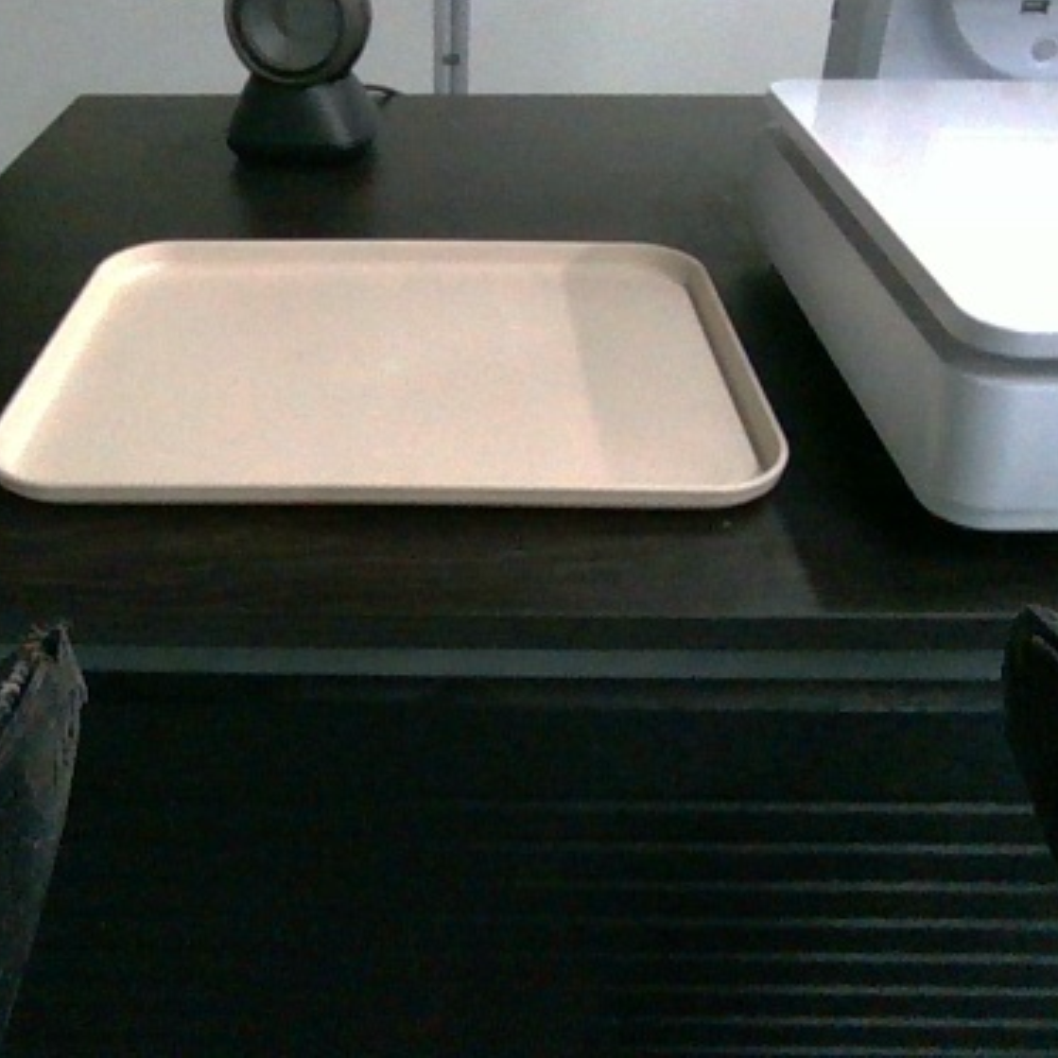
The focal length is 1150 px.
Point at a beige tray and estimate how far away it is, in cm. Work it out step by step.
Pixel: (228, 370)
Endpoints: (33, 369), (753, 376)
Apparent size = √((753 - 33)² + (376 - 369)²) = 720 px
Real size ≈ 30.1 cm
Distance from the camera = focal length · real size / apparent size = 1150 · 30.1 / 720 = 48.1 cm
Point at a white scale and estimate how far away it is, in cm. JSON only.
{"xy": [965, 313], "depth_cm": 35.2}
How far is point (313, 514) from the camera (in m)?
0.414
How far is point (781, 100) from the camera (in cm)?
54.8
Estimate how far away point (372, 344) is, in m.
0.519
